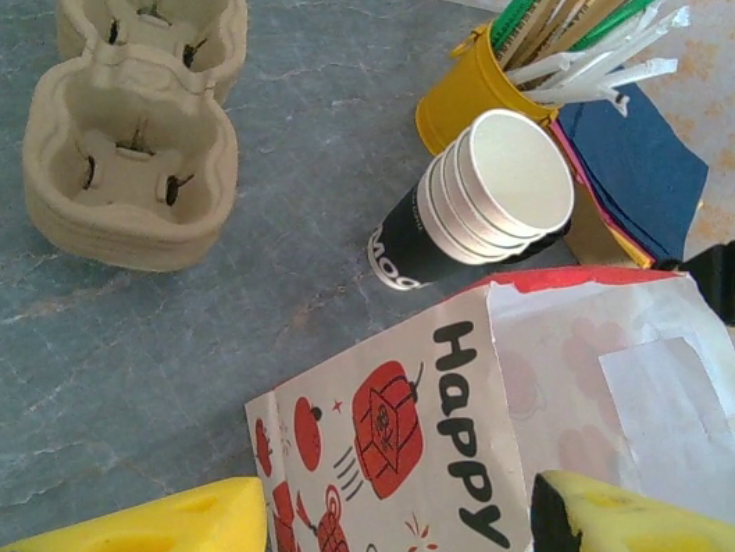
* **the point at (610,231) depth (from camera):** 559 mm
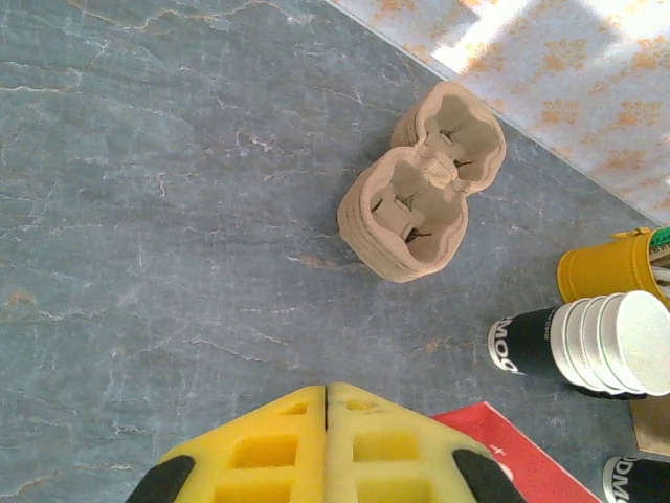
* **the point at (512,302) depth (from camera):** 514 mm
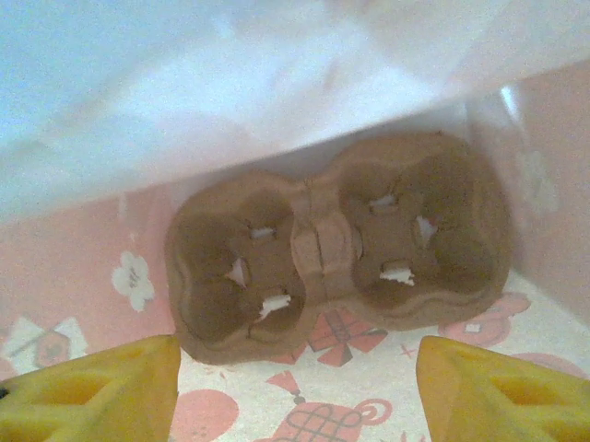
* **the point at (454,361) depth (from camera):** 75 mm
